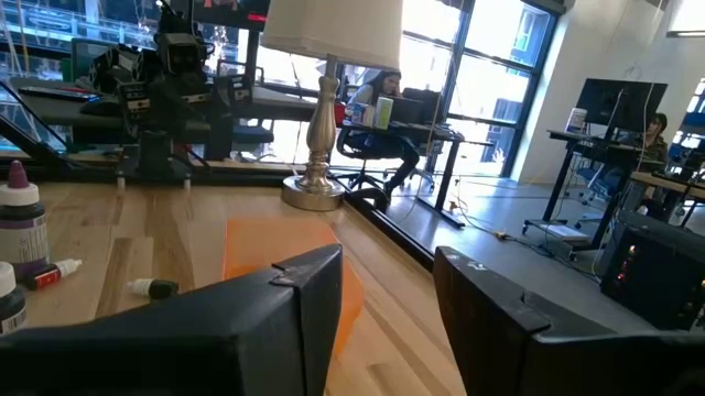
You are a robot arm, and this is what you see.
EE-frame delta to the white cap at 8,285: 24 centimetres left / 8 centimetres down / 10 centimetres forward.
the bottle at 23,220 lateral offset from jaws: 33 centimetres left.
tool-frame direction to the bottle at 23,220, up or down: Down.
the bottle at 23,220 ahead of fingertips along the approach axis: 21 centimetres.
